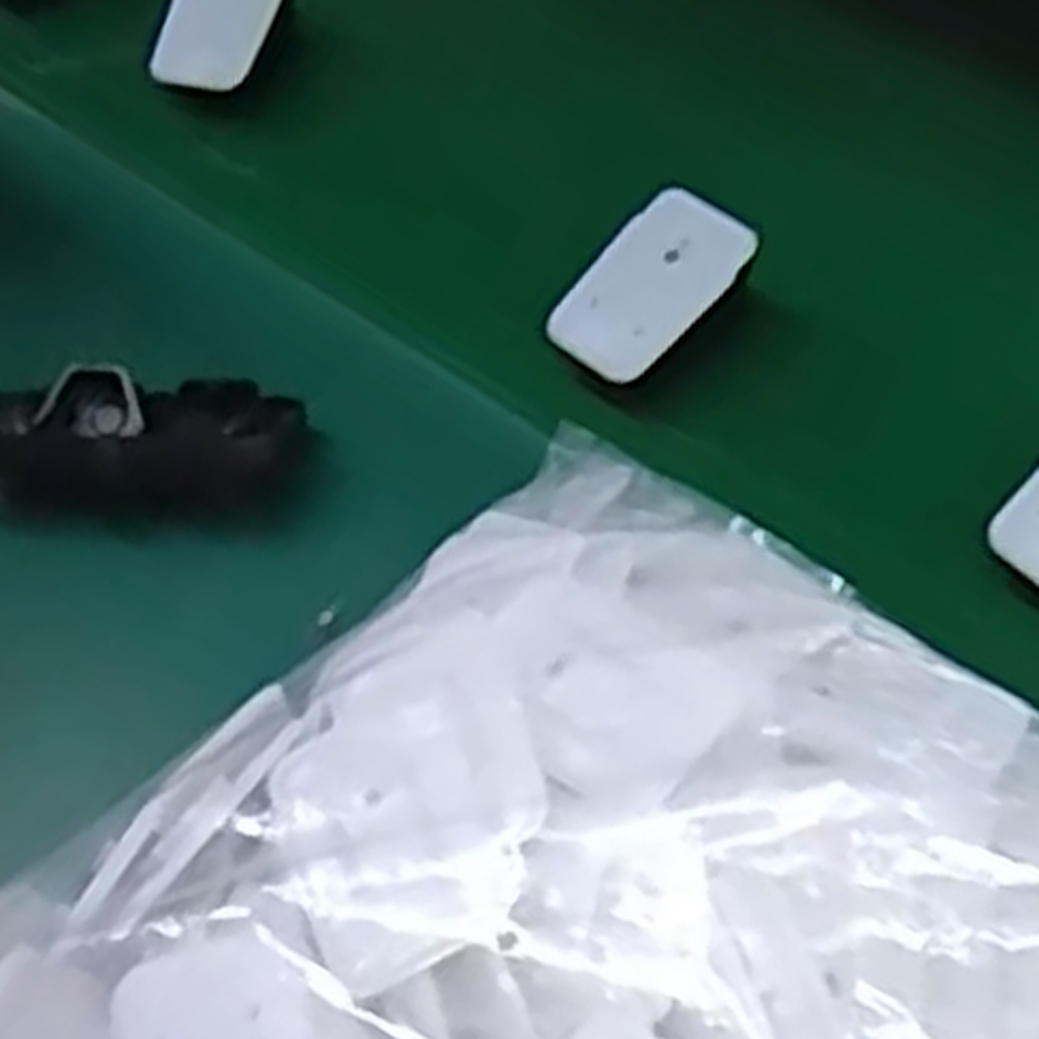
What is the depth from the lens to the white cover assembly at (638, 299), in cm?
53.9
